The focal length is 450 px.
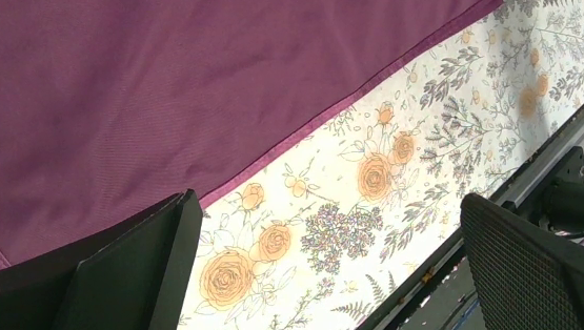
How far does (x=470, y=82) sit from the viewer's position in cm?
44.4

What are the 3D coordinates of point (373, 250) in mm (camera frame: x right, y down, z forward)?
(70, 74, 389)

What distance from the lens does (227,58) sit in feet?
0.961

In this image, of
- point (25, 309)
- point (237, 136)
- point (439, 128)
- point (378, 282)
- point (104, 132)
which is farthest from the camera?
point (439, 128)

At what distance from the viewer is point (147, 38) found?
26.5 centimetres

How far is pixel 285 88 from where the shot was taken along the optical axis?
32.0cm

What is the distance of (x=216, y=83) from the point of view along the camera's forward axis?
11.44 inches

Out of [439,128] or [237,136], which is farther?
[439,128]

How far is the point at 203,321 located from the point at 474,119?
32.3 centimetres

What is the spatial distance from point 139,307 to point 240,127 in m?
0.202

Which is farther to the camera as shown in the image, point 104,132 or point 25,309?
point 104,132

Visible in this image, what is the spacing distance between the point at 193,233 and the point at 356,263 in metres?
0.255

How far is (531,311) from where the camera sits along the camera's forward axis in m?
0.092

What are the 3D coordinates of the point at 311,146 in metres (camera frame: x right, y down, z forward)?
(0.016, -0.014, 0.341)

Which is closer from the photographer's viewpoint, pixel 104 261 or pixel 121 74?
pixel 104 261

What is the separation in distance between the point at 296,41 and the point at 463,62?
204mm

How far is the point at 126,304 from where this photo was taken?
0.104m

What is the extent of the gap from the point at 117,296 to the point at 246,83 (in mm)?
219

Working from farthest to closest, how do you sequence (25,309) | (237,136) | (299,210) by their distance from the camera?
1. (299,210)
2. (237,136)
3. (25,309)

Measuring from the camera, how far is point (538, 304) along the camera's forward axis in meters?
0.089

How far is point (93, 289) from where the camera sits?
8.9cm

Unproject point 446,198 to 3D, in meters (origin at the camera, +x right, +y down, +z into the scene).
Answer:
(0.154, 0.033, 0.440)

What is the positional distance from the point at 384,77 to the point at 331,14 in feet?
0.234
